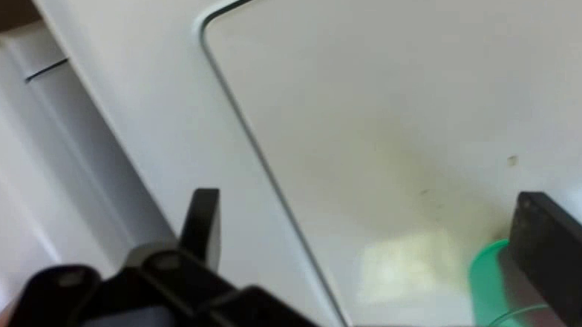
Estimate the camera's range to the surface at (579, 147). Answer in cm. About 34.0 centimetres.
If I'm looking through this camera, how far away is the surface at (272, 167) in cm? Somewhere near 37.5 centimetres.
How far from the camera would you say the surface at (432, 160) is in cm? Somewhere near 35.6 centimetres.
the depth at the surface at (473, 229) in cm? Roughly 37.3 centimetres from the viewpoint.
What distance is the surface at (14, 196) from the camera at in cm? Maybe 40.7 centimetres.
How far does the surface at (175, 76) lie from the point of view of this shot in cm? Maybe 35.3 centimetres.
